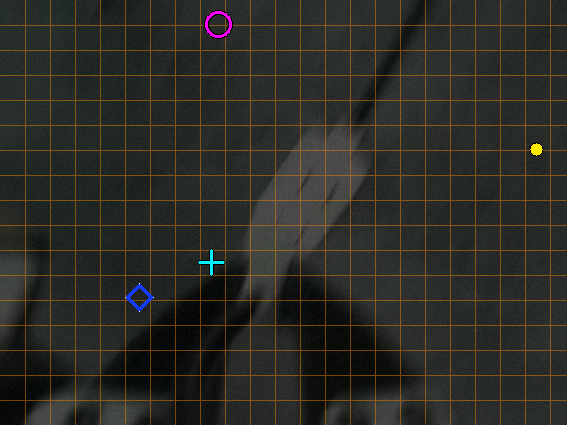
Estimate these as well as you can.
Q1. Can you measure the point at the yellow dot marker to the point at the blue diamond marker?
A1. Measured in 3D, the distance from the point at the yellow dot marker to the point at the blue diamond marker is 19.9 cm.

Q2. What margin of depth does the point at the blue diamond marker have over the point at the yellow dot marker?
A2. The additional distance from the camera to the point at the blue diamond marker, beyond the point at the yellow dot marker, is 3.5 cm.

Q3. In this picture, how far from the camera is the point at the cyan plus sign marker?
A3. From the lens, the point at the cyan plus sign marker is about 19.7 cm away.

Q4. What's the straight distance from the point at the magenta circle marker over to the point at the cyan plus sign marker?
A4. The real-world distance between the point at the magenta circle marker and the point at the cyan plus sign marker is approximately 10.7 cm.

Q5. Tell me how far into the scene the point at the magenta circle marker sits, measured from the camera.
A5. The estimated depth of the point at the magenta circle marker from the camera is 15.4 cm.

